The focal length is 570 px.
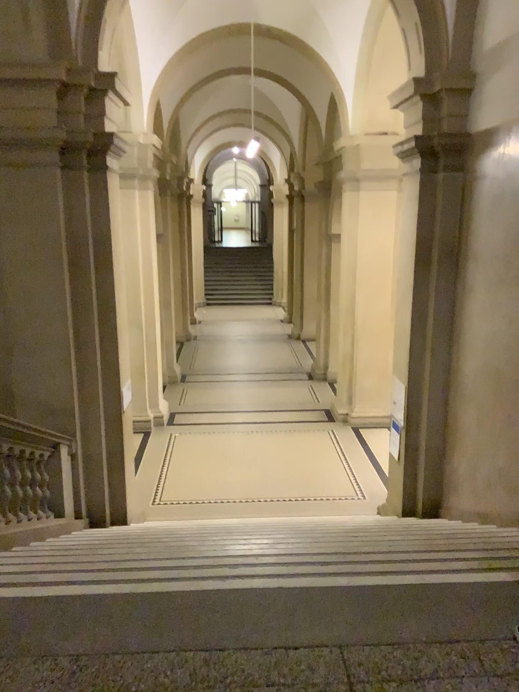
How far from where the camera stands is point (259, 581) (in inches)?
80.9

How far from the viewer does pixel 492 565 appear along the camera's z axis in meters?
2.32

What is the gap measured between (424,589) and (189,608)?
0.82 metres

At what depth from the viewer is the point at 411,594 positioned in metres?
1.98

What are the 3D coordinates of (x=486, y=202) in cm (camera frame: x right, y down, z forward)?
(187, -111, 467)

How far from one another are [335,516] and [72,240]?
3.32m

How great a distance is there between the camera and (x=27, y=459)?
420 cm

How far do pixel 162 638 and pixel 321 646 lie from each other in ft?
1.62

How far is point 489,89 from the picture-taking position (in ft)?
14.9

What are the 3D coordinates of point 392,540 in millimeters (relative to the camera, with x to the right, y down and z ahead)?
(702, 1064, 3004)

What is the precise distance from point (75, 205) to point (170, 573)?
12.3 ft

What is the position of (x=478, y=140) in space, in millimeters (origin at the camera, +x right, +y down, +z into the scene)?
(1832, -1646, 4754)

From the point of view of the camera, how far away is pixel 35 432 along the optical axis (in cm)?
422

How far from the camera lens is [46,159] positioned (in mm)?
4840

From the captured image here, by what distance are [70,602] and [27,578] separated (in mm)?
240

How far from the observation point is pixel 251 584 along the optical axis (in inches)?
80.3

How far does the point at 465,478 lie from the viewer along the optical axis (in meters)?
4.93
